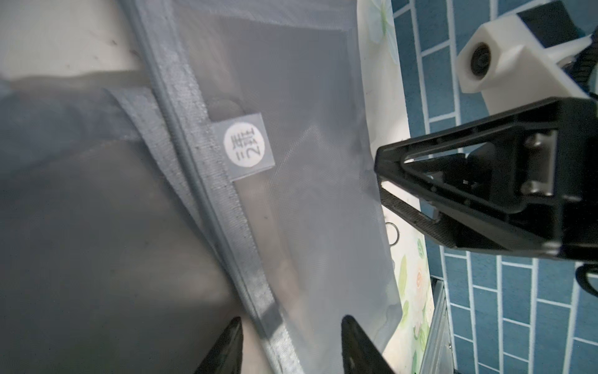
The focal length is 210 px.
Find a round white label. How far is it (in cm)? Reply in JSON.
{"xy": [248, 150], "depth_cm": 10.0}
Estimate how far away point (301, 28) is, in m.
0.126
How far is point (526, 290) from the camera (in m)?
0.368
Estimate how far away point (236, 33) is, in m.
0.095
